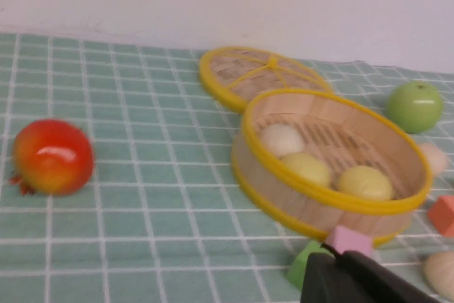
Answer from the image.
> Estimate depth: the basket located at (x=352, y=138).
58.5 cm
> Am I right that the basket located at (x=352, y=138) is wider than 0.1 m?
yes
